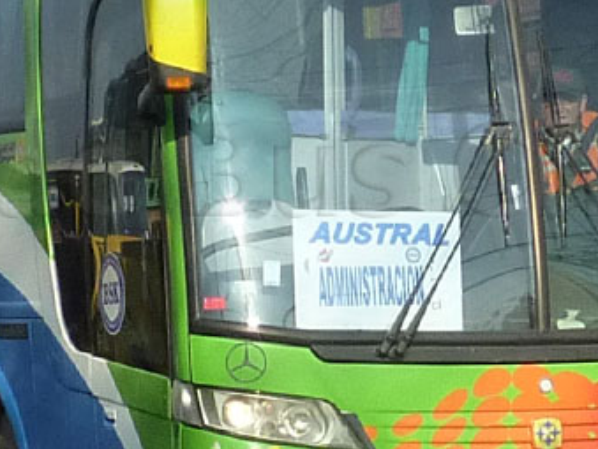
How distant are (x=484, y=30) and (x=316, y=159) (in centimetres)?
74

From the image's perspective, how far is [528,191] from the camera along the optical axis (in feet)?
27.6

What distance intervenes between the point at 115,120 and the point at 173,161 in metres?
0.58

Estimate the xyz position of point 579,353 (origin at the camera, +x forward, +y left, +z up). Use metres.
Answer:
(8.37, -0.92, -0.42)

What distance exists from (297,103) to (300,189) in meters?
0.29

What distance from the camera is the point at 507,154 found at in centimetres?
842

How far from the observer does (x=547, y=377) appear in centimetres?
832

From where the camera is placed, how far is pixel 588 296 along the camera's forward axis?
8441 millimetres

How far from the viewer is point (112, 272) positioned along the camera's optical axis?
8.96 m

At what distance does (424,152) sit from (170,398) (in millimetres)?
1174

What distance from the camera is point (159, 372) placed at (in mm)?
8505

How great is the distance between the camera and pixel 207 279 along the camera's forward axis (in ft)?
27.3

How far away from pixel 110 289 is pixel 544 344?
1610 mm

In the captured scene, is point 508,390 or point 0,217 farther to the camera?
point 0,217

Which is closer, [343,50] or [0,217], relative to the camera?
[343,50]

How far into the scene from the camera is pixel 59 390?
938 centimetres

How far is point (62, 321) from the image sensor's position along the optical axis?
9333 millimetres

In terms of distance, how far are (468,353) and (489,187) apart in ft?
1.83

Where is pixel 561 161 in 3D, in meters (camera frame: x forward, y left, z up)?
(8.48, -0.88, 0.21)

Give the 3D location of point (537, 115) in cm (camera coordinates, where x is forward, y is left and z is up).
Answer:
(849, -80, 37)
